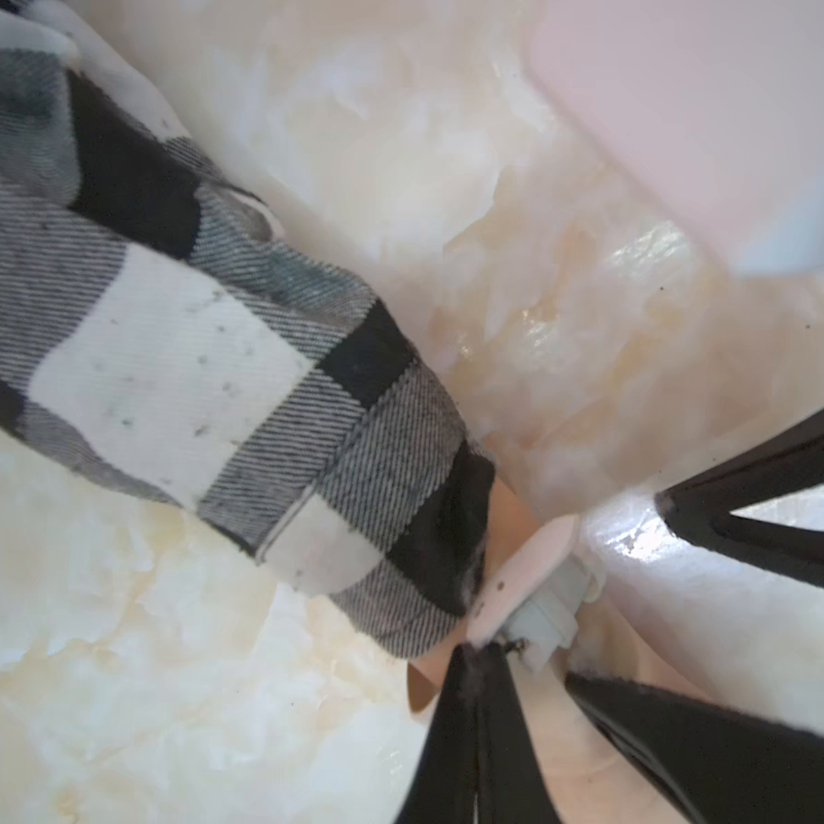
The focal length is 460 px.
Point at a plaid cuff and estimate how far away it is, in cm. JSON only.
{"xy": [49, 250], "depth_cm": 7.8}
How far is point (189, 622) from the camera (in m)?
0.156
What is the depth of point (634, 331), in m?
0.135
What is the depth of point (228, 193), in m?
0.123
